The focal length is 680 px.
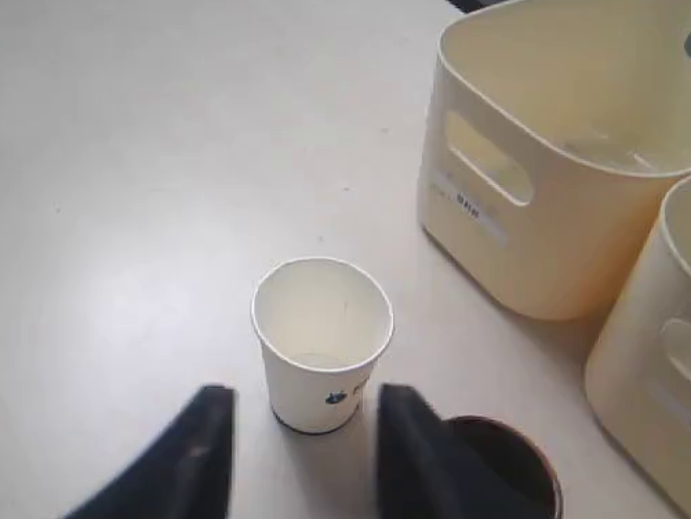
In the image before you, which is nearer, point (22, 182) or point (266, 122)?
point (22, 182)

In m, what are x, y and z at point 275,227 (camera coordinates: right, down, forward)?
(-0.053, -0.024, 0.505)

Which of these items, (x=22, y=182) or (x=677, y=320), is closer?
(x=677, y=320)

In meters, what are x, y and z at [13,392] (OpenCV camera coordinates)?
(-0.194, 0.078, 0.392)

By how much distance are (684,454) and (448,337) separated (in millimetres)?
147

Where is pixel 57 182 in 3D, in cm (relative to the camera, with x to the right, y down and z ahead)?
(-22.3, -5.9, 51.8)

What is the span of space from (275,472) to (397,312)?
0.457ft

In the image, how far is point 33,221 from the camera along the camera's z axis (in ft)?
1.602

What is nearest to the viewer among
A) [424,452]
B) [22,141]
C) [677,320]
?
[424,452]

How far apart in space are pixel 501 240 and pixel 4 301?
321 millimetres

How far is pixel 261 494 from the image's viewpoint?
36.4 cm

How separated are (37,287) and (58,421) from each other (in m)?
0.106

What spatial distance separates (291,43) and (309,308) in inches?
15.47

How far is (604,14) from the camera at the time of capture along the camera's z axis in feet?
1.724

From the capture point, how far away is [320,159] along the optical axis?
566mm

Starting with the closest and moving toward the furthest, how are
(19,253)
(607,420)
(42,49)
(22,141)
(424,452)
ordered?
(424,452) → (607,420) → (19,253) → (22,141) → (42,49)

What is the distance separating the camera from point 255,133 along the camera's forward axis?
0.582 meters

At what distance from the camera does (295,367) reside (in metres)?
0.326

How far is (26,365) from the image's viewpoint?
15.97 inches

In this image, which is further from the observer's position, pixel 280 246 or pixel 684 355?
pixel 280 246

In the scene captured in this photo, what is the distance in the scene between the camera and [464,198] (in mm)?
445

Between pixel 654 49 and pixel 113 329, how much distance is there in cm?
46.1

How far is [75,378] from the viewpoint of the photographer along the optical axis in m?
0.402
